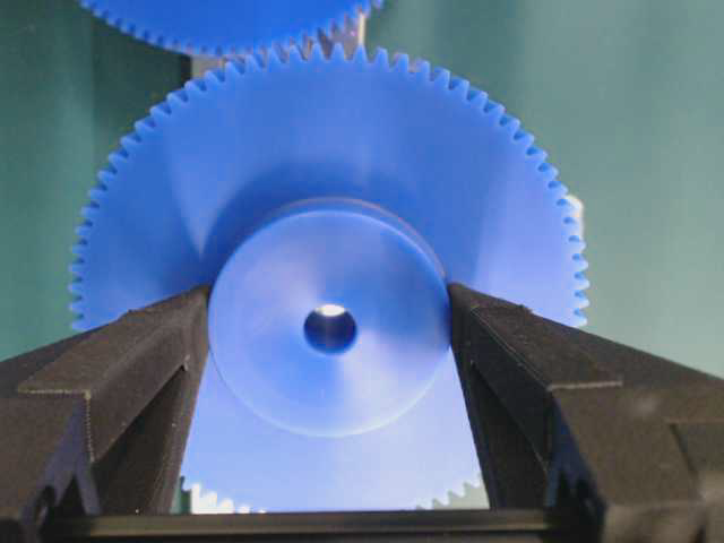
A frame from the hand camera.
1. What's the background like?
The background is a plain, blurry green, darker on the left and paler on the right.
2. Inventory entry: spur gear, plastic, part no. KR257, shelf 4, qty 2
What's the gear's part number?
KR257
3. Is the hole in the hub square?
No, it's round.
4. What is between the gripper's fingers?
The round hub of a blue gear is between the two dark fingers.
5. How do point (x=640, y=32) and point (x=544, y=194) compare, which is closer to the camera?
point (x=544, y=194)
